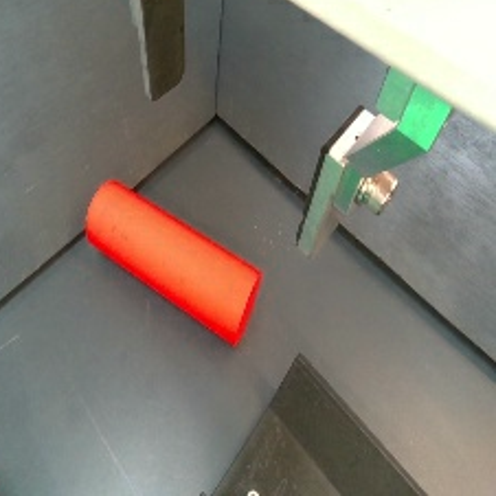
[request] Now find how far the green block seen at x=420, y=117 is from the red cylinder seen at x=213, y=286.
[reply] About 0.191m.
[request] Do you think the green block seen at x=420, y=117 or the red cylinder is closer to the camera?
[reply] Going with the green block.
